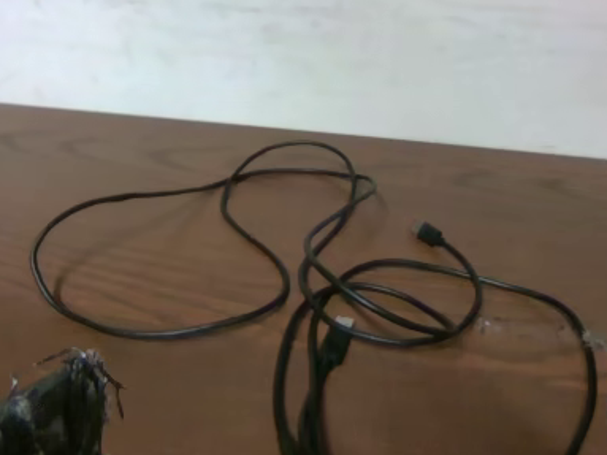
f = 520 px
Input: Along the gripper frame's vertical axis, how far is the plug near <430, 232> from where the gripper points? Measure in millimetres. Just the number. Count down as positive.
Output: 118
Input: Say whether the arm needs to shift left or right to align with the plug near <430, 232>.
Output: right
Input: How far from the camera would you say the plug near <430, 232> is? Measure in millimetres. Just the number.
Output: 428
